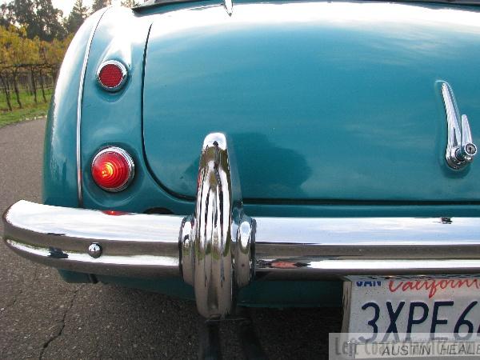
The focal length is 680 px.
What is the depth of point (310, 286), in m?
1.10
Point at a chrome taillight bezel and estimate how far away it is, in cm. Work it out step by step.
Location: (129, 167)
Opposite edges: (110, 146), (121, 190)
Size in pixels = √((121 − 110)² + (190 − 146)²) = 45 px
Physical size ≈ 7.3 cm
Depth = focal length × physical size / size in pixels = 680 × 7.3 / 45 = 110.3 cm
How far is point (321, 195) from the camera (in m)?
1.08
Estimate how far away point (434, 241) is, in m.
0.99
